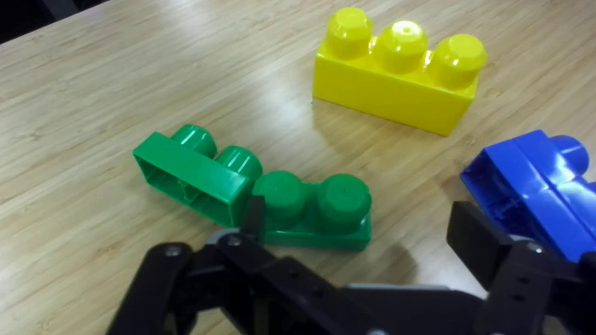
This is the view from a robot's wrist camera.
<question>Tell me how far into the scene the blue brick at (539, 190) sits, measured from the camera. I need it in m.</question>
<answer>0.167 metres</answer>
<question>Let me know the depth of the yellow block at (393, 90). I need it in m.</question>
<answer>0.205 metres</answer>
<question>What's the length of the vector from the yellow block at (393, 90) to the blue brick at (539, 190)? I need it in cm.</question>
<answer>9.2 centimetres</answer>
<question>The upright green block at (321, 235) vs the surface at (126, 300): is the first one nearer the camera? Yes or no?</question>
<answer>no</answer>
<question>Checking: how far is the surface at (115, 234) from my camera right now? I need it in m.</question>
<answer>0.188 metres</answer>
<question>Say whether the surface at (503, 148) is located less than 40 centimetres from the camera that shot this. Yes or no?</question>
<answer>yes</answer>
